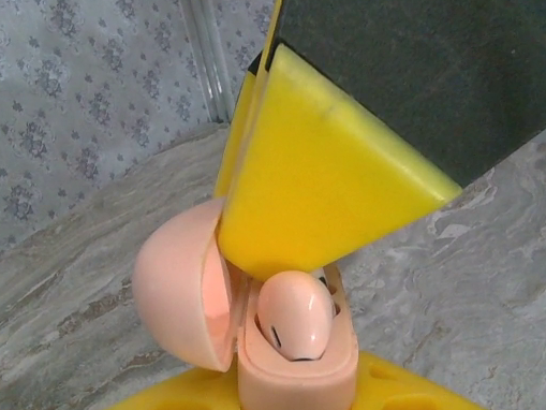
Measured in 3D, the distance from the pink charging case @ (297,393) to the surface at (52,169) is 63.5 centimeters.
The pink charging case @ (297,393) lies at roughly 6.0 centimeters from the camera.
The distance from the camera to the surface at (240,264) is 7.7 centimeters.
